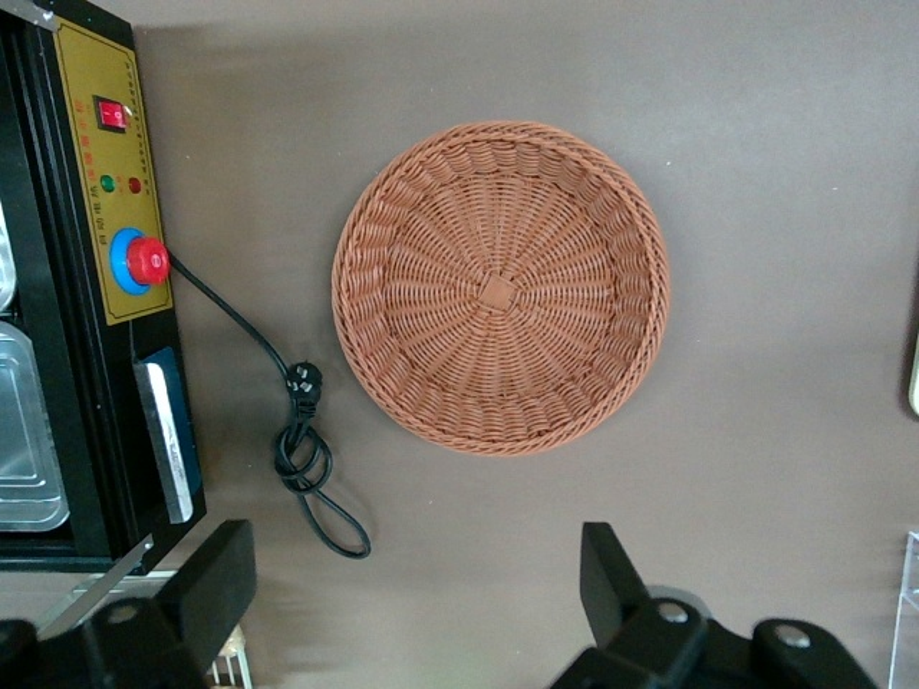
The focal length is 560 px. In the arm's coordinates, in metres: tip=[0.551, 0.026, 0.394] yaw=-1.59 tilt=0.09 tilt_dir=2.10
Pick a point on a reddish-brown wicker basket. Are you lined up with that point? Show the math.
Reddish-brown wicker basket: pixel (503, 283)
Where the gripper would land: (477, 323)
Gap right in the image ≈ 0.024 m
Gap up in the image ≈ 0.037 m
Image right, in the arm's axes = (cos(yaw), sin(yaw)) = (cos(-1.59), sin(-1.59)) = (-0.019, -1.000)
Image up, in the arm's axes = (-sin(yaw), cos(yaw)) = (1.000, -0.019)
Move = gap right × image right + gap up × image up = 0.024 × (-0.019, -1.000) + 0.037 × (1.000, -0.019) = (0.037, -0.025) m
New position = tip + move = (0.551, 0.026) + (0.037, -0.025) = (0.588, 0.001) m
Length of the move = √(0.037² + (-0.025)²) = 0.045 m
Lined up (within 0.02 m)? 0.045 ≥ 0.02, so no
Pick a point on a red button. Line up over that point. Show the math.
Red button: pixel (148, 257)
Where the gripper would land: (477, 323)
Gap right in the image ≈ -0.277 m
Gap up in the image ≈ 0.068 m
Image right, in the arm's axes = (cos(yaw), sin(yaw)) = (cos(-1.59), sin(-1.59)) = (-0.019, -1.000)
Image up, in the arm's axes = (-sin(yaw), cos(yaw)) = (1.000, -0.019)
Move = gap right × image right + gap up × image up = -0.277 × (-0.019, -1.000) + 0.068 × (1.000, -0.019) = (0.073, 0.276) m
New position = tip + move = (0.551, 0.026) + (0.073, 0.276) = (0.624, 0.302) m
Length of the move = √(0.073² + 0.276²) = 0.285 m
Lined up before the move (within 0.02 m)? 0.285 ≥ 0.02, so no
